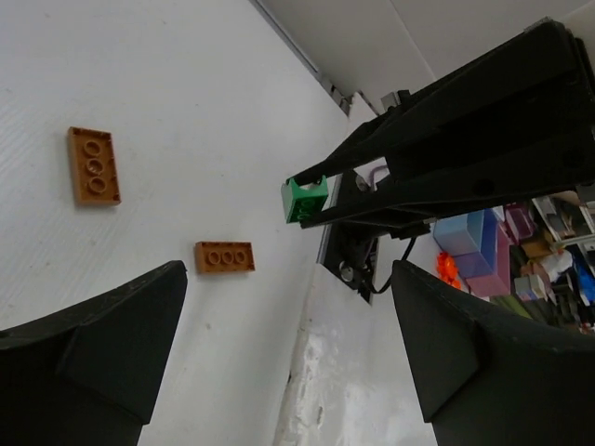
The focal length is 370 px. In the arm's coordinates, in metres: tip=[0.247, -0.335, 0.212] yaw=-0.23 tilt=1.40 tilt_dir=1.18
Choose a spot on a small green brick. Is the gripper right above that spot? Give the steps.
Small green brick: at (302, 202)
Going straight down, the gripper lands at: (111, 329)
Error right in the picture ≈ 0.003 m
Error up in the picture ≈ 0.031 m
Picture right, in the arm's axes = (cos(yaw), sin(yaw)) = (cos(-0.23), sin(-0.23)) = (0.974, -0.228)
Picture up, in the arm's axes = (-sin(yaw), cos(yaw)) = (0.228, 0.974)
Move = error right × picture right + error up × picture up = 0.003 × (0.974, -0.228) + 0.031 × (0.228, 0.974) = (0.010, 0.030) m
New position = tip + move = (0.247, -0.335) + (0.010, 0.030) = (0.257, -0.305) m
Distance to move = √(0.010² + 0.030²) = 0.032 m
Lined up (within 0.02 m)? 0.032 ≥ 0.02, so no
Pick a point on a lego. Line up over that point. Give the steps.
Lego: at (89, 146)
Going straight down, the gripper lands at: (111, 329)
Error right in the picture ≈ -0.052 m
Error up in the picture ≈ 0.142 m
Picture right, in the arm's axes = (cos(yaw), sin(yaw)) = (cos(-0.23), sin(-0.23)) = (0.974, -0.228)
Picture up, in the arm's axes = (-sin(yaw), cos(yaw)) = (0.228, 0.974)
Move = error right × picture right + error up × picture up = -0.052 × (0.974, -0.228) + 0.142 × (0.228, 0.974) = (-0.018, 0.150) m
New position = tip + move = (0.247, -0.335) + (-0.018, 0.150) = (0.229, -0.185) m
Distance to move = √((-0.018)² + 0.150²) = 0.151 m
Lined up before the move (within 0.02 m)? 0.151 ≥ 0.02, so no
